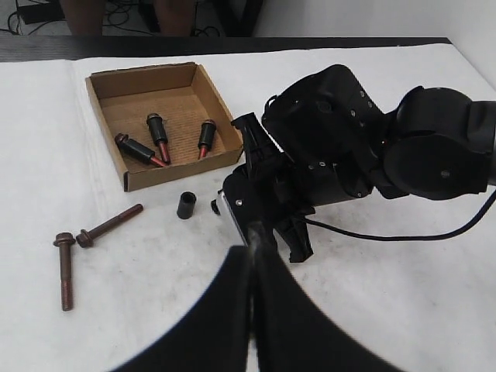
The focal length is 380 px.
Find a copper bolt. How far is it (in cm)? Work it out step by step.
Location: (85, 239)
Opposite edges: (77, 242), (136, 215)
Size in pixels = sqrt((136 - 77)^2 + (242 - 215)^2) = 65 px
Real size ≈ 6.6 cm
Depth = focal length * real size / size in pixels = 380 * 6.6 / 65 = 38.6 cm
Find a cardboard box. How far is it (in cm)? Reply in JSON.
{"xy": [180, 92], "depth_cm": 55.2}
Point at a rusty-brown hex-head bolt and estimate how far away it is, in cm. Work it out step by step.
Location: (64, 239)
Opposite edges: (64, 232), (64, 310)
Size in pixels = 310 - 232 = 78 px
Real size ≈ 7.3 cm
Depth = focal length * real size / size in pixels = 380 * 7.3 / 78 = 35.6 cm
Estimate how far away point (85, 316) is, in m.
0.357
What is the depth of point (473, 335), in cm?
45.2
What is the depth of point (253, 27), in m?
1.735
